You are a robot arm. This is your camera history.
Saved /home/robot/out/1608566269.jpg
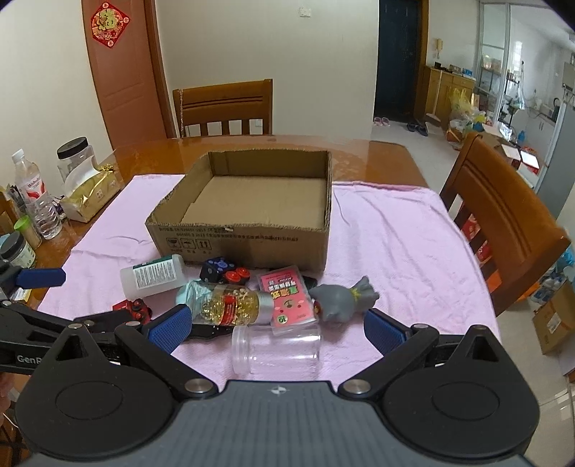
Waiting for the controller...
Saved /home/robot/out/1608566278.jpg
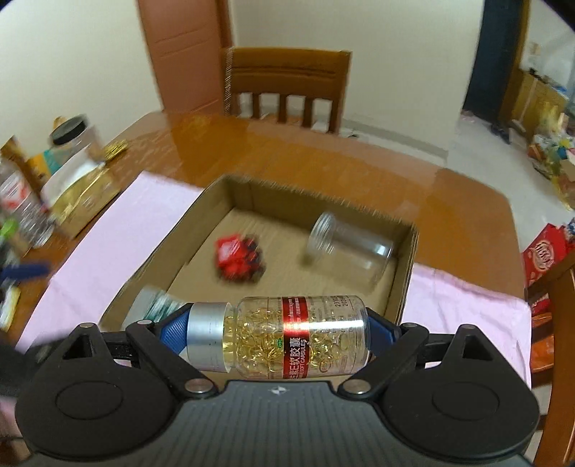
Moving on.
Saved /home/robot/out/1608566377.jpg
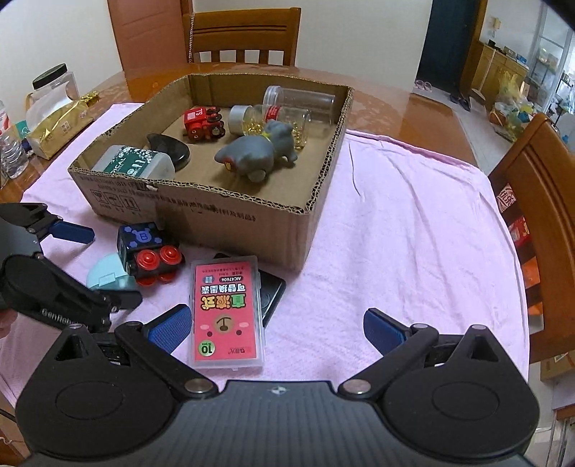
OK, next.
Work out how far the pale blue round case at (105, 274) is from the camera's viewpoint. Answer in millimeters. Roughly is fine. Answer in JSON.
{"value_mm": 201}

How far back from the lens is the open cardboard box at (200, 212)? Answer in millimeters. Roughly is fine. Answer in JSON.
{"value_mm": 193}

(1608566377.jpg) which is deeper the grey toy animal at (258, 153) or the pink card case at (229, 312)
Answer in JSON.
{"value": "grey toy animal"}

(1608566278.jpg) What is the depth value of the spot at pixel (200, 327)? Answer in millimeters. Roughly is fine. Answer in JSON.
{"value_mm": 108}

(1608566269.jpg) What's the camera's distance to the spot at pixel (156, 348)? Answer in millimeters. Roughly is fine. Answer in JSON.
{"value_mm": 71}

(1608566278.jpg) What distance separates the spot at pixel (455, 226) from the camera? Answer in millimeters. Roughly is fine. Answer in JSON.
{"value_mm": 360}

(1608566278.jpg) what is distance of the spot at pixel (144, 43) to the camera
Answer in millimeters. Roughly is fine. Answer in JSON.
{"value_mm": 1014}

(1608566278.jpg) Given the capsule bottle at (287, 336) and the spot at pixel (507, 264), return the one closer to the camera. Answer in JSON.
{"value": "capsule bottle at (287, 336)"}

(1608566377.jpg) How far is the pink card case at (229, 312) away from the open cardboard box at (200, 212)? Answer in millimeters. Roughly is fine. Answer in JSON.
{"value_mm": 77}

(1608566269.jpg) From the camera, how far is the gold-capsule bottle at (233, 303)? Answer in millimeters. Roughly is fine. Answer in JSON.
{"value_mm": 269}

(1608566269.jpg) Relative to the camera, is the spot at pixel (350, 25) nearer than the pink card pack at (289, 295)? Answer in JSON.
{"value": false}

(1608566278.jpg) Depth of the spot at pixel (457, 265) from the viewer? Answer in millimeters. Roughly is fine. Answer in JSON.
{"value_mm": 319}

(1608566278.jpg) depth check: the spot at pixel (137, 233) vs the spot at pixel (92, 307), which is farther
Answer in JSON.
{"value": "spot at pixel (137, 233)"}

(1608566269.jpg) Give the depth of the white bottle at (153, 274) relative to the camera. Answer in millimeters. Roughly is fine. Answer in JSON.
{"value_mm": 304}

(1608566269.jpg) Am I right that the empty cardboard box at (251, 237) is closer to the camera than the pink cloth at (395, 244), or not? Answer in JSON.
{"value": true}

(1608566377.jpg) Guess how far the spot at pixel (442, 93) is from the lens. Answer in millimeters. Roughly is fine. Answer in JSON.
{"value_mm": 2411}

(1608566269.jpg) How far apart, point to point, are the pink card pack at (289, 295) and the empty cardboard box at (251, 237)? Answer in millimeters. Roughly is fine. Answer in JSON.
{"value_mm": 86}

